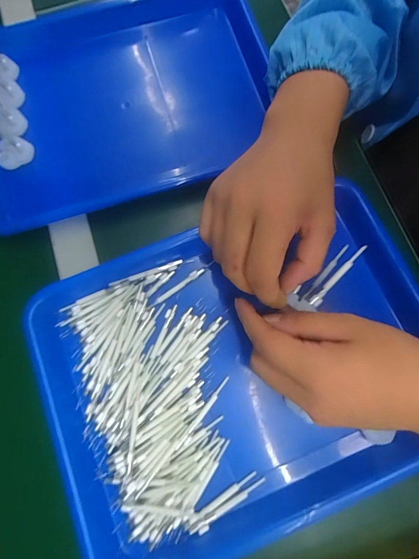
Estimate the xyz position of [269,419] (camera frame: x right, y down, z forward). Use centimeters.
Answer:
(5.1, 12.2, 29.6)

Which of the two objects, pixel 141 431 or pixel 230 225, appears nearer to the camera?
pixel 230 225

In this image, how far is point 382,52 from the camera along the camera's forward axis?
26.8 centimetres

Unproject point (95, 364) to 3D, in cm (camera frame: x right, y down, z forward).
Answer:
(-10.3, 7.5, 29.4)

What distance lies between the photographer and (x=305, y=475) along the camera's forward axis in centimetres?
28.3

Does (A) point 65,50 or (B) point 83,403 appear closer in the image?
(B) point 83,403

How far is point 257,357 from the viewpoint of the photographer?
0.249 meters

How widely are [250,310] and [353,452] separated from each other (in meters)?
0.150

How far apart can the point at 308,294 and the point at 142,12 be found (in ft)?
1.235

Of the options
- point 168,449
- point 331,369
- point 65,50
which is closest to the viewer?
point 331,369

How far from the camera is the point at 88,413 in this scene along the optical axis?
0.287 metres

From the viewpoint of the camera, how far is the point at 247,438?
292 millimetres

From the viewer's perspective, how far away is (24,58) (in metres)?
0.357

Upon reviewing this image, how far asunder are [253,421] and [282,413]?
1.07 inches

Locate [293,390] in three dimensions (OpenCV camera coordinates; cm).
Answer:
(5.8, 7.7, 23.4)

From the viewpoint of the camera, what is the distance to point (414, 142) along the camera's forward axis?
0.931ft

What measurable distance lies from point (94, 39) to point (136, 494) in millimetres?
470

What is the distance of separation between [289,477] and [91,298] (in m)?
0.231

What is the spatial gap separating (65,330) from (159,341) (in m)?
0.087

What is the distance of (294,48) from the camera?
0.262 meters

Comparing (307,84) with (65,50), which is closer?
(307,84)

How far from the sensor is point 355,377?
212 millimetres

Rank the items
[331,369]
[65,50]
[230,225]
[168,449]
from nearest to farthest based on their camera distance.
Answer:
[331,369], [230,225], [168,449], [65,50]
